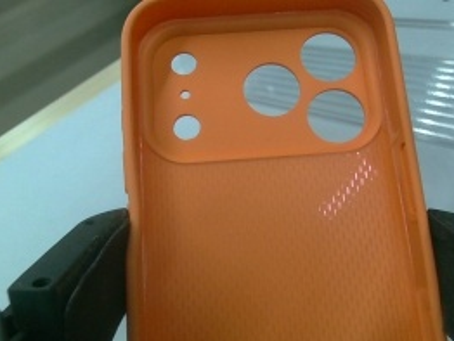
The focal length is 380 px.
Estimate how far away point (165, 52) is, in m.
0.10
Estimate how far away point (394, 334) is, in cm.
8.6
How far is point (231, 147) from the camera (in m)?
0.10
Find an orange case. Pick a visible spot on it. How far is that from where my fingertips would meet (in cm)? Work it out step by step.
Where the fingertips would meet: pixel (271, 232), depth ≈ 11.4 cm
Orange case: pixel (283, 307), depth ≈ 8.9 cm
Forward = object depth - fingertip depth = 8.9 - 11.4 = -2.5 cm
Right of the fingertips ≈ 0.1 cm
Down from the fingertips ≈ 1.6 cm
Total distance = sqrt(forward^2 + right^2 + down^2) = sqrt((-2.5)^2 + 0.1^2 + 1.6^2) = 3.0 cm
